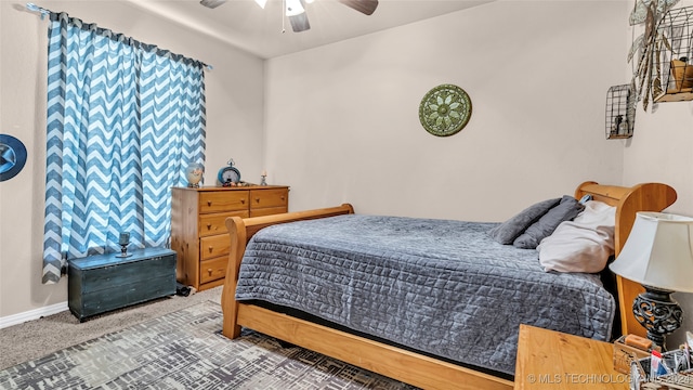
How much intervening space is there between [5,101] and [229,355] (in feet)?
7.90

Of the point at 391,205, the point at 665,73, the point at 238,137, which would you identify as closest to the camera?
the point at 665,73

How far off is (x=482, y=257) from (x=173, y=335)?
6.82 ft

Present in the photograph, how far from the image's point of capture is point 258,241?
2.05 metres

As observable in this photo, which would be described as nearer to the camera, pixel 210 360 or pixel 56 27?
pixel 210 360

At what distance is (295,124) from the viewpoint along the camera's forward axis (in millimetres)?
4098

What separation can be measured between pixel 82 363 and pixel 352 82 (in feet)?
10.8

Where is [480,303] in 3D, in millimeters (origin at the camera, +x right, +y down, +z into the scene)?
(566, 460, 1361)

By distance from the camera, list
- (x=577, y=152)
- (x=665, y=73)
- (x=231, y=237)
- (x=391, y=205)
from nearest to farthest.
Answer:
(x=665, y=73) < (x=231, y=237) < (x=577, y=152) < (x=391, y=205)

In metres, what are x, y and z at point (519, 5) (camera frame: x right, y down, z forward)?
(1.46, -1.60, 2.73)

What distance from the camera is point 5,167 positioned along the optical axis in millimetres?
2309

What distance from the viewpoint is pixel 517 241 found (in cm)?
181

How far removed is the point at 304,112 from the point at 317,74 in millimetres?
477

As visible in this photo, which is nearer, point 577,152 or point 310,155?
point 577,152

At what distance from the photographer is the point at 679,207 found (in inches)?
49.8

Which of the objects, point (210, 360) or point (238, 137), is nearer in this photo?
point (210, 360)

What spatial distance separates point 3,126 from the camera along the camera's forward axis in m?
2.30

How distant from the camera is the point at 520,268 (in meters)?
1.37

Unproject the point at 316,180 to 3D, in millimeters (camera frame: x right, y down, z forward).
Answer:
(-364, -179, 3930)

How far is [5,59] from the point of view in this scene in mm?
2301

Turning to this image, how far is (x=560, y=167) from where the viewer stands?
2.59 metres

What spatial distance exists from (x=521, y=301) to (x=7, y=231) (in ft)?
11.0

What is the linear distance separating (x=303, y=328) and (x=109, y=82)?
2.69 metres
